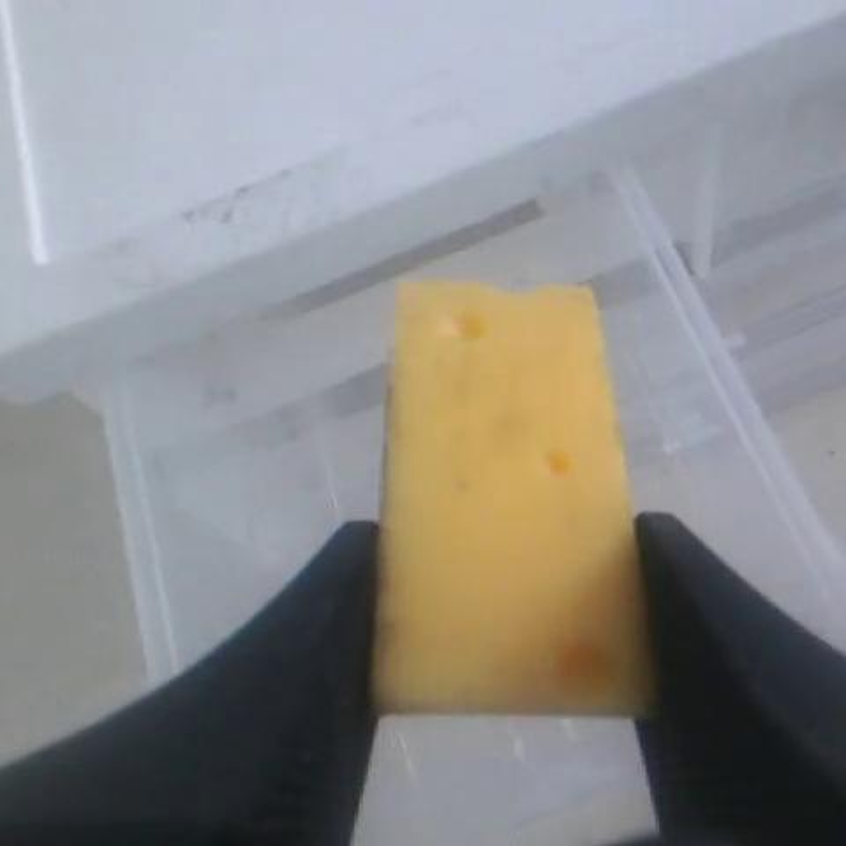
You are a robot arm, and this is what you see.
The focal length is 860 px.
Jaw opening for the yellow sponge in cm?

3.3cm

